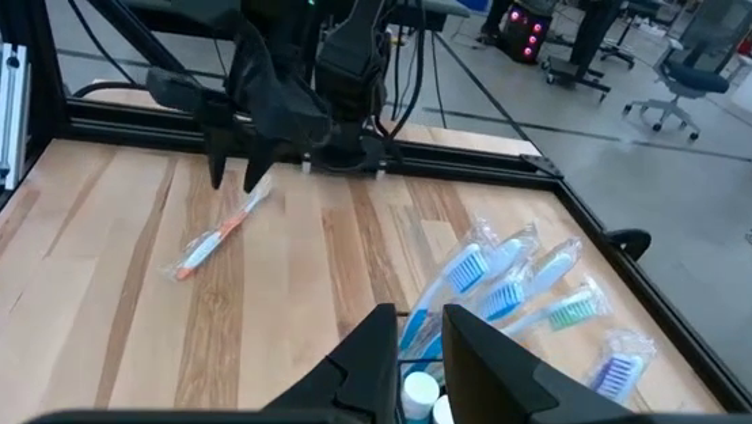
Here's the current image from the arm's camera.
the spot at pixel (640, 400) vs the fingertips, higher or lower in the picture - Lower.
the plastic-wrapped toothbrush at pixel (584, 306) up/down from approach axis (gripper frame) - Down: 73 mm.
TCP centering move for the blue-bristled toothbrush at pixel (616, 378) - Right: 106 mm, down: 79 mm.
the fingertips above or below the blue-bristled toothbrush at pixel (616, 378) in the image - Above.
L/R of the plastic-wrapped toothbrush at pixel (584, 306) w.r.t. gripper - Right.
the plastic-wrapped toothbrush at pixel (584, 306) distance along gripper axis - 143 mm.
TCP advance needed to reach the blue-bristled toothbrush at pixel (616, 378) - 80 mm.
